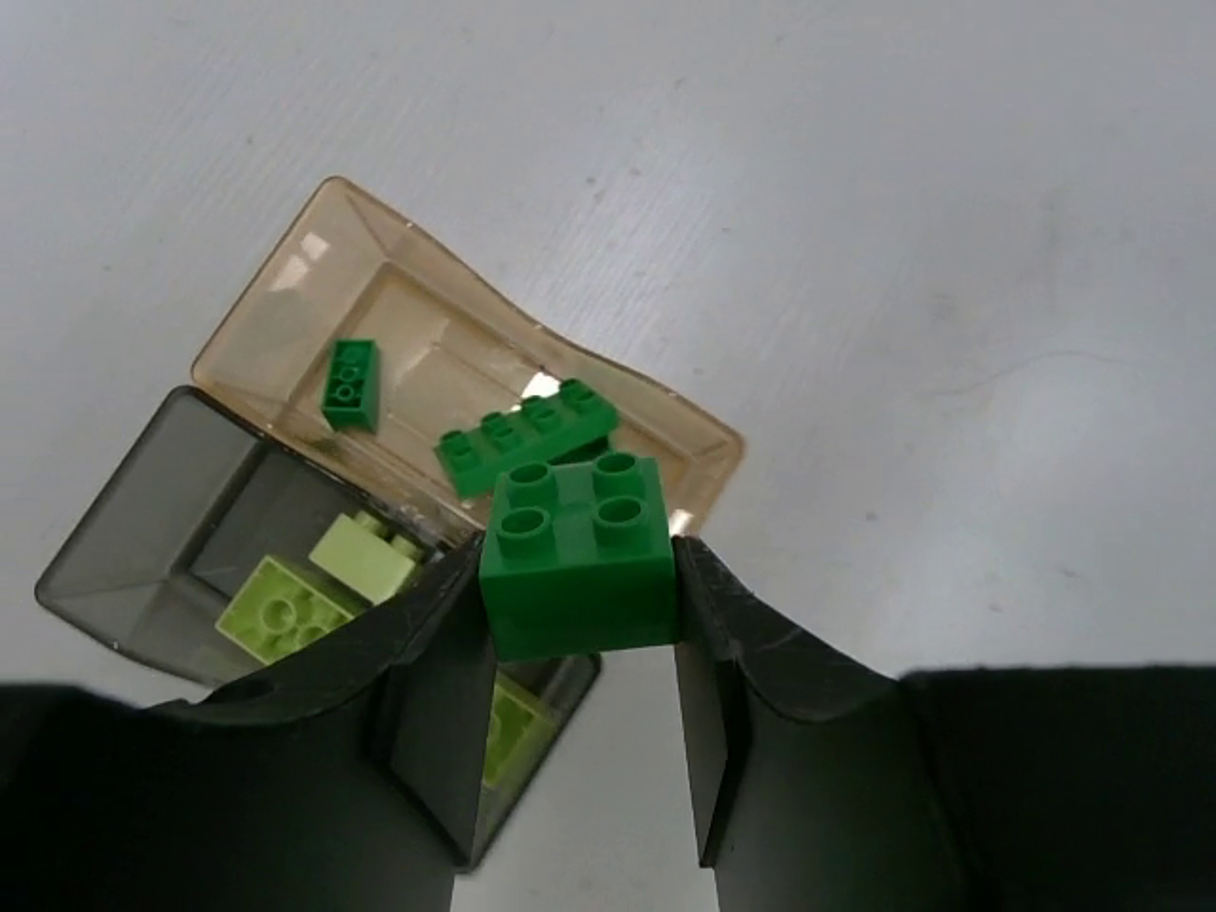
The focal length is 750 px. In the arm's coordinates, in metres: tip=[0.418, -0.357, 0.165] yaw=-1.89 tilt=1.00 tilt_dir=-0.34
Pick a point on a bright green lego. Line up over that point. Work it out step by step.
Bright green lego: at (576, 551)
Going straight down, the gripper lands at: (584, 547)
Offset right in the picture ≈ -0.001 m
Offset up in the picture ≈ -0.001 m
Picture right, in the arm's axes = (cos(yaw), sin(yaw)) = (cos(-1.89), sin(-1.89)) = (-0.314, -0.949)
Picture up, in the arm's axes = (-sin(yaw), cos(yaw)) = (0.949, -0.314)
Move = offset right · picture right + offset up · picture up = -0.001 · (-0.314, -0.949) + (-0.001) · (0.949, -0.314) = (-0.001, 0.001) m
Target = tip + move = (0.418, -0.357) + (-0.001, 0.001) = (0.417, -0.356) m
Length of the move = √((-0.001)² + 0.001²) = 0.001 m
Lined up before the move (within 0.02 m)? 0.001 < 0.02, so yes
